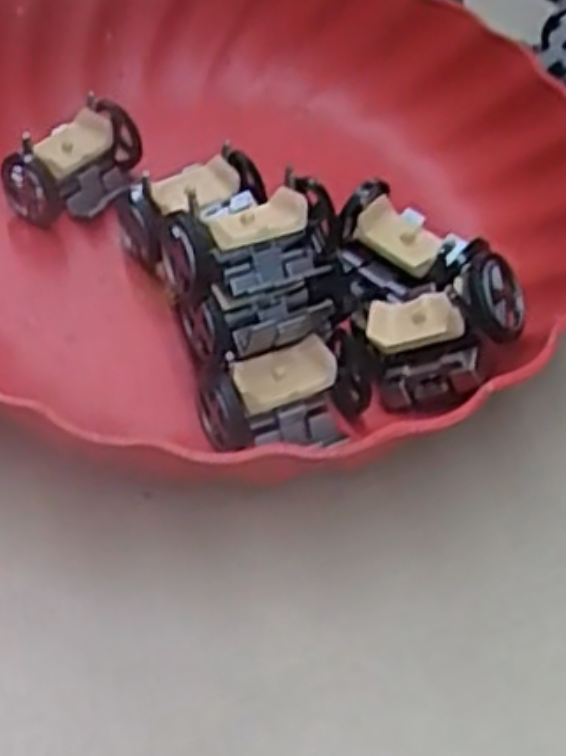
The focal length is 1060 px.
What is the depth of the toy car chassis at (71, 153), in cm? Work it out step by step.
Opposite edges: (9, 206), (138, 128)
True size ≈ 5.6 cm
Size in the image = √((138 - 9)² + (206 - 128)²) = 151 px
Depth = focal length · true size / size in the image = 1060 · 5.6 / 151 = 39.3 cm
